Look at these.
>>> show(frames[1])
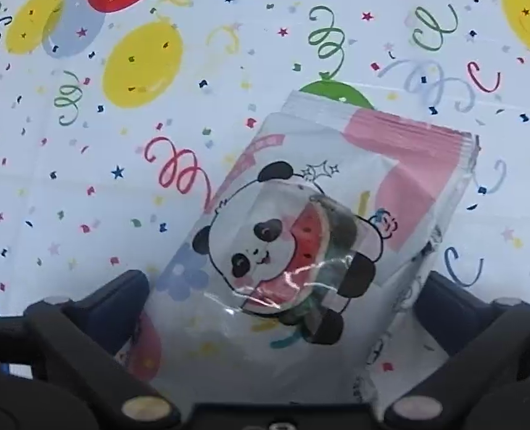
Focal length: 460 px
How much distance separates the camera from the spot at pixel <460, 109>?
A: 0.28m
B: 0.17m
B: 0.17m
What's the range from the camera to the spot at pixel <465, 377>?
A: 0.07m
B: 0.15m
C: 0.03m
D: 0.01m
A: 0.07m
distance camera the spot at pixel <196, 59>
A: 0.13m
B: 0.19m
B: 0.19m
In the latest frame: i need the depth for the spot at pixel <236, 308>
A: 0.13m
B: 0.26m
A: 0.13m
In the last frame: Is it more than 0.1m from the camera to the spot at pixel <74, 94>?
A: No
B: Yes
B: Yes
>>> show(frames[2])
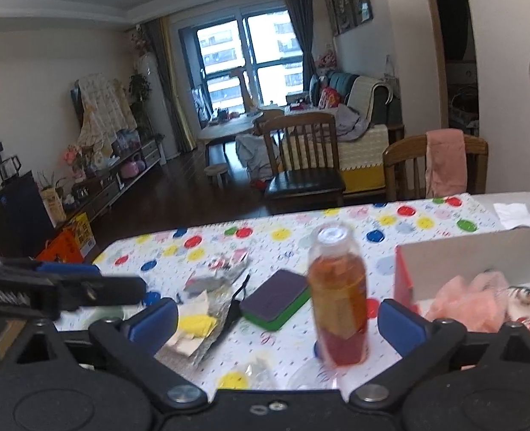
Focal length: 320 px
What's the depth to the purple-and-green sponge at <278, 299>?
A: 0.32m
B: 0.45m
B: 0.45m
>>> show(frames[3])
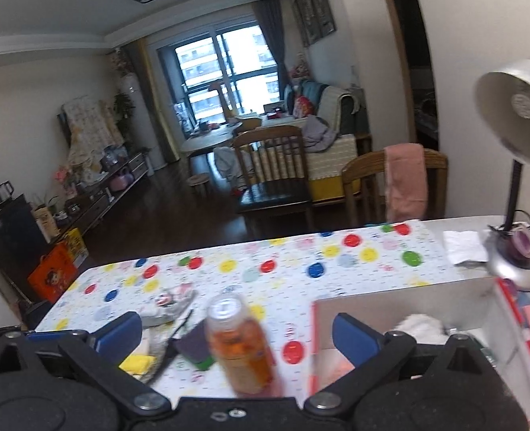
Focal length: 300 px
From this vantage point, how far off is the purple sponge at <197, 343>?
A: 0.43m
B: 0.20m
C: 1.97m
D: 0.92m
A: 0.43m
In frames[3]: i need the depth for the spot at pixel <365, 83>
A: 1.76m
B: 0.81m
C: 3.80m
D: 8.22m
A: 1.76m
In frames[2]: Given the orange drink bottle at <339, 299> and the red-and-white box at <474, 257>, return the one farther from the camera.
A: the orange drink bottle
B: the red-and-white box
B: the red-and-white box
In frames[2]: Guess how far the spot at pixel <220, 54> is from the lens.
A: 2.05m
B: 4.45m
B: 4.45m
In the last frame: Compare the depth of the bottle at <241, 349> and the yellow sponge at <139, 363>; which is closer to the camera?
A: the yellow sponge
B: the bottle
B: the bottle
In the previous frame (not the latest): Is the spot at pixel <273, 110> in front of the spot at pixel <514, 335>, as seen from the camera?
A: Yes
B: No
B: No
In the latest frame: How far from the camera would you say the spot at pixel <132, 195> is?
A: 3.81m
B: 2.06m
A: 3.81m
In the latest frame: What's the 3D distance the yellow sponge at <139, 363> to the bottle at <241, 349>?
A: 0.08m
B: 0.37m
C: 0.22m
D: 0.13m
C: 0.22m
